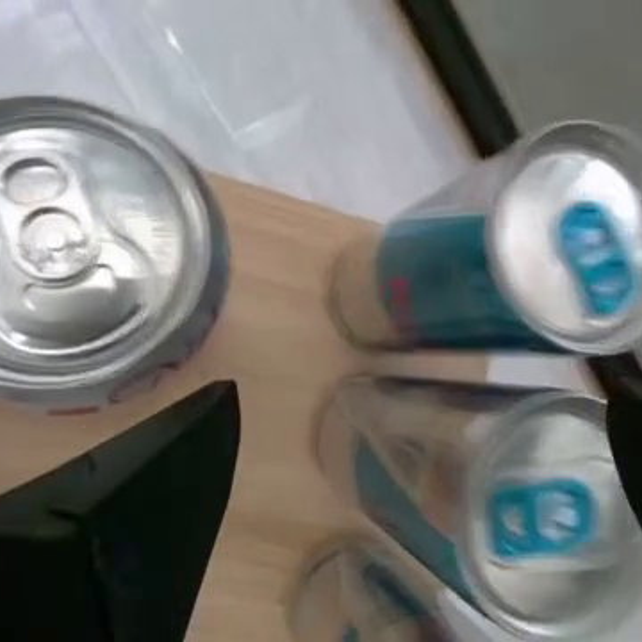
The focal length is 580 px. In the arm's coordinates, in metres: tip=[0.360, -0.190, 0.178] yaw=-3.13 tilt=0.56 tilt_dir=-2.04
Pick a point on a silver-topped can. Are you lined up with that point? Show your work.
Silver-topped can: pixel (41, 232)
Going straight down, the gripper lands at: (300, 406)
Error right in the image ≈ -0.070 m
Error up in the image ≈ 0.034 m
Image right, in the arm's axes = (cos(yaw), sin(yaw)) = (cos(-3.13), sin(-3.13)) = (-1.000, -0.012)
Image up, in the arm's axes = (-sin(yaw), cos(yaw)) = (0.012, -1.000)
Move = error right × image right + error up × image up = -0.070 × (-1.000, -0.012) + 0.034 × (0.012, -1.000) = (0.070, -0.033) m
New position = tip + move = (0.360, -0.190) + (0.070, -0.033) = (0.430, -0.223) m
Length of the move = √(0.070² + (-0.033)²) = 0.077 m
Lined up (within 0.02 m)? 0.077 ≥ 0.02, so no
